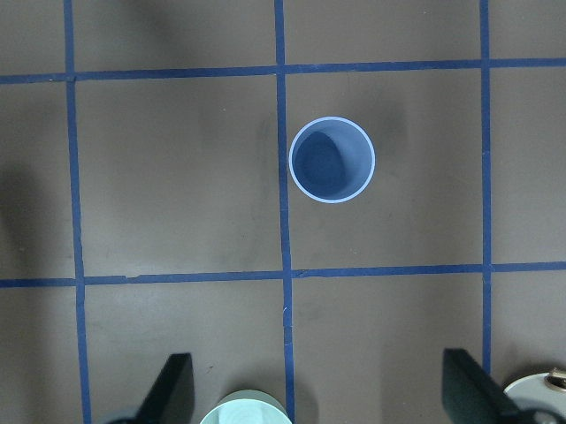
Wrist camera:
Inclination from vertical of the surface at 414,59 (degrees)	90
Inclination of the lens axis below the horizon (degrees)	86
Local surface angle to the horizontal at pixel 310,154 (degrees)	7
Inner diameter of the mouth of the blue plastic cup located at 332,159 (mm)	72
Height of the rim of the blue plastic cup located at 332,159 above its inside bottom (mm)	102
